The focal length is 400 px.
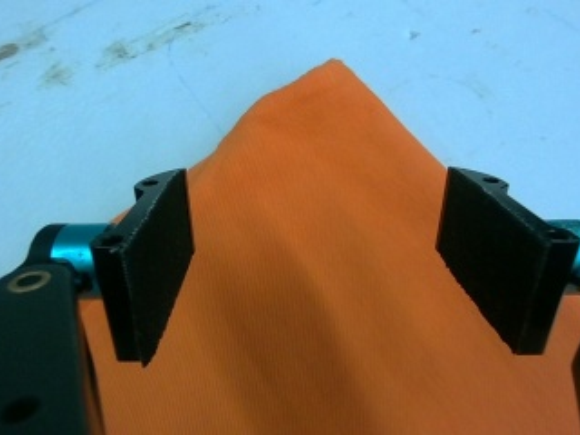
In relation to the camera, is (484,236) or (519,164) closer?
(484,236)

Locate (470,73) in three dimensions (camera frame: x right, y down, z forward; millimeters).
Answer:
(89, -71, 195)

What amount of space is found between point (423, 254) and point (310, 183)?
54 millimetres

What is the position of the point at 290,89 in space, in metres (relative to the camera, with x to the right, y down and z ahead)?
(0.000, -0.061, 0.188)

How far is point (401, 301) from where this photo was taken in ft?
0.475

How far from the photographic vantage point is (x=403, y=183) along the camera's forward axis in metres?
0.169

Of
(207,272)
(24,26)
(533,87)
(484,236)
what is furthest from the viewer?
(24,26)

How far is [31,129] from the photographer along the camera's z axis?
20.1 cm

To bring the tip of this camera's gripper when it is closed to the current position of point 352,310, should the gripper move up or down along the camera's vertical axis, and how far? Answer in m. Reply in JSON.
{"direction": "down", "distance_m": 0.028}

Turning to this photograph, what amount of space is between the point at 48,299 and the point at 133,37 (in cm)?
20.6

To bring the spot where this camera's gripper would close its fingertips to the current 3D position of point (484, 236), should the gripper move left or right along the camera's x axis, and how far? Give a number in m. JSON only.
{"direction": "right", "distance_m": 0.038}

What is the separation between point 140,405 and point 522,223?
131mm

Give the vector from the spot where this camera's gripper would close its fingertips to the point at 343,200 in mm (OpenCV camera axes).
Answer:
(15, -14, 54)

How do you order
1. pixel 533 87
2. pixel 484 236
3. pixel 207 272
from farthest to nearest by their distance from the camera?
1. pixel 533 87
2. pixel 207 272
3. pixel 484 236

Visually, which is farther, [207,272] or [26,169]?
[26,169]

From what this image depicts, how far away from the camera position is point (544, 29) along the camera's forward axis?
203mm

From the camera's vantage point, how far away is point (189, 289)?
15.5 centimetres

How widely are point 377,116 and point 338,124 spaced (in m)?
0.020

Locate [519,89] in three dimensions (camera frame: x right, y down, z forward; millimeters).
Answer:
(109, -61, 188)

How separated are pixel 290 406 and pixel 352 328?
34 mm

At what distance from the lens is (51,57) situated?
0.732ft

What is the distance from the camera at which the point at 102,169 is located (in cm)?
18.7

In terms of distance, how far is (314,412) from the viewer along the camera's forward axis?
13.3cm

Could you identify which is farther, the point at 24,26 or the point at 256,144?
the point at 24,26

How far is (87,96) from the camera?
0.681 feet

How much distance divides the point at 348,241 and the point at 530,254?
0.084 m

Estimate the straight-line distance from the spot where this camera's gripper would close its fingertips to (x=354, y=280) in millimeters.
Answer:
45
